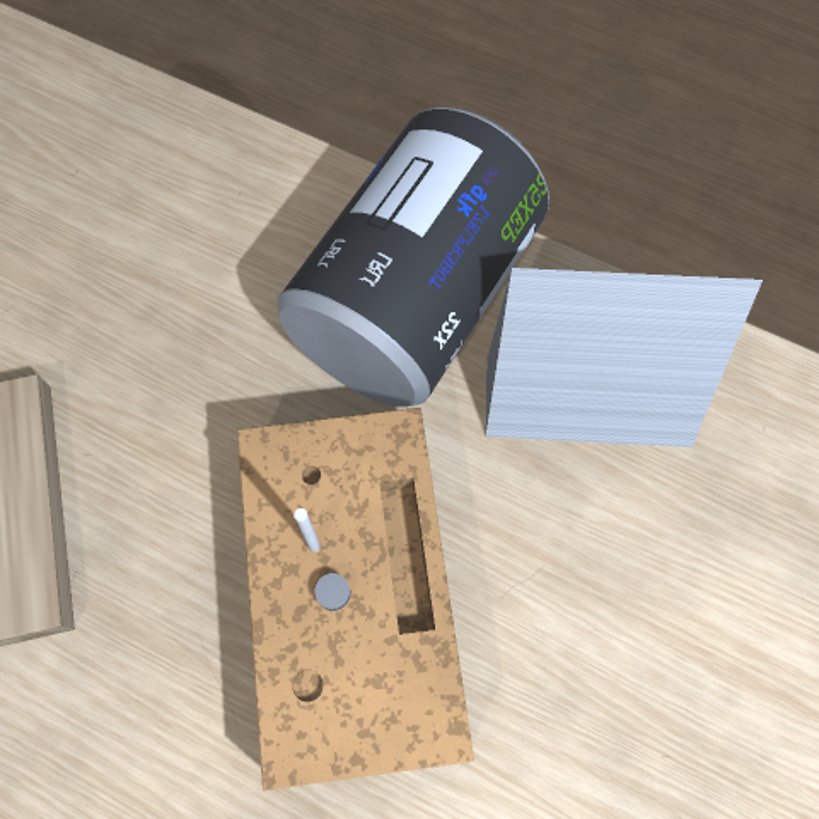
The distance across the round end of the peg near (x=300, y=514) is 4 mm.
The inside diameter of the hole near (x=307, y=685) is 11 mm.
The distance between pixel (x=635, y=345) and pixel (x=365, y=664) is 160 mm.
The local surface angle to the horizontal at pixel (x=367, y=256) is 10 degrees.
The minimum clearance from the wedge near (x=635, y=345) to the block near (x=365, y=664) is 30 mm.
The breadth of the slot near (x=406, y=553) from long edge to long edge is 13 mm.
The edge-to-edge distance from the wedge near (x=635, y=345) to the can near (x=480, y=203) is 8 mm.
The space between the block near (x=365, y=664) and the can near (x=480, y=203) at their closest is 5 mm.
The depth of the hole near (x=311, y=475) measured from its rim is 9 mm.
